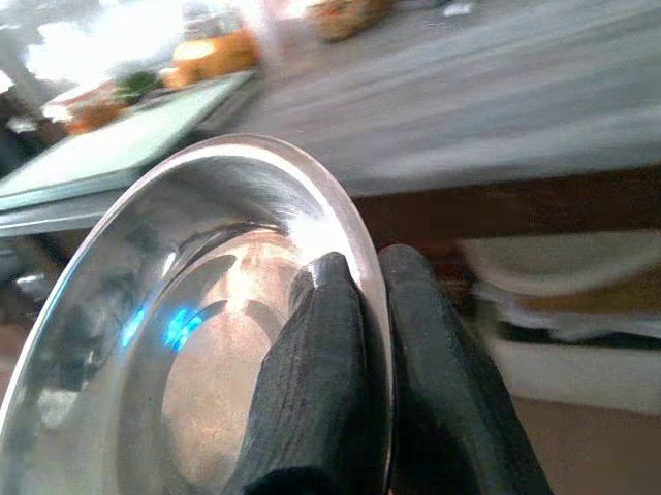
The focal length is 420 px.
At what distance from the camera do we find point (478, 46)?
1.338 ft

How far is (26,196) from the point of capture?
54.3cm

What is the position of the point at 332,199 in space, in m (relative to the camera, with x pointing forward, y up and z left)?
(0.099, 0.010, 0.000)

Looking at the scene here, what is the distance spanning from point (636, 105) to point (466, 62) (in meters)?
0.18

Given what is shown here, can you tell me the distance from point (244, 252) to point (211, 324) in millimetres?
31

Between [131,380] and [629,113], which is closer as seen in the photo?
[131,380]

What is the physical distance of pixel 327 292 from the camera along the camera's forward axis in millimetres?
75

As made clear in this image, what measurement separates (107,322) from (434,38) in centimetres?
46.9

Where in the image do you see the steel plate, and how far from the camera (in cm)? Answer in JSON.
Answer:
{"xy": [176, 351], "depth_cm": 16.6}

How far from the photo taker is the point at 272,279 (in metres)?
0.15

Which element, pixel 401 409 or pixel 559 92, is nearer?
pixel 401 409

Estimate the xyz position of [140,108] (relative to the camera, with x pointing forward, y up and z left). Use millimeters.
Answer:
(716, 229, 325)

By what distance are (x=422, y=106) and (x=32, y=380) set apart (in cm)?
31.2

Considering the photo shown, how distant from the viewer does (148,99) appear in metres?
0.76

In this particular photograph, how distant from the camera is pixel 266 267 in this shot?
0.15 metres

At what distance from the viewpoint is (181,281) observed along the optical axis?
0.17m

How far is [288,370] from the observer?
6.2 cm

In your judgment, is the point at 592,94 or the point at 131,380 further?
the point at 592,94
